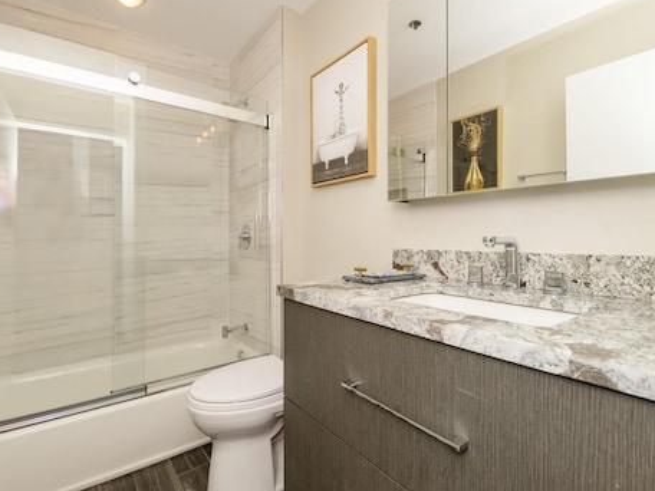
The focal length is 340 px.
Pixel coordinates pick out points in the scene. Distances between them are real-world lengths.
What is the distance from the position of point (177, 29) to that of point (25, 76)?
0.91 meters

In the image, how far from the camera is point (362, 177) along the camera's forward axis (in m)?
1.64

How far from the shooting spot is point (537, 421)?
0.54m

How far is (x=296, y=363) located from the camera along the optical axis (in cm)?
113

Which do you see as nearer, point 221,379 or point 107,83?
point 221,379

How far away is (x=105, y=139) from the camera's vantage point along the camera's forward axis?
2042mm

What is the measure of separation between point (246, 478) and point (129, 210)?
5.04ft

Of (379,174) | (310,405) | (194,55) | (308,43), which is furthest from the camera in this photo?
(194,55)

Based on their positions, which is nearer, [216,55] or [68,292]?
[68,292]

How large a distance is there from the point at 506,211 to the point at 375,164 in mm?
631

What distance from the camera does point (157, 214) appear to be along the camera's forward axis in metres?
2.22

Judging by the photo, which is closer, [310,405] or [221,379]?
[310,405]

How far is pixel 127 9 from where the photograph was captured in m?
2.03

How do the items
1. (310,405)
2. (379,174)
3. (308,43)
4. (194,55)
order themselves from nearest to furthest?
(310,405) < (379,174) < (308,43) < (194,55)

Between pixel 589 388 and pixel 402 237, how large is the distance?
3.37 feet

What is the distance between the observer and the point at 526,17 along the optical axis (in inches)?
42.8

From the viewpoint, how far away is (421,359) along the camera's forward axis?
0.72 metres

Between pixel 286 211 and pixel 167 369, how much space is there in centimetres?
114

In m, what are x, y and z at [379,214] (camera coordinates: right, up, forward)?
(0.24, 0.14, 1.59)

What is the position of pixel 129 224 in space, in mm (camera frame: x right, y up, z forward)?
(-1141, 118, 1964)

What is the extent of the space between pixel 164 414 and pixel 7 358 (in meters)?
1.01

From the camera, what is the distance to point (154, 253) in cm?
219

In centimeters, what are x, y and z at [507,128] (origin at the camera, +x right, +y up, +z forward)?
(58, 38, 113)
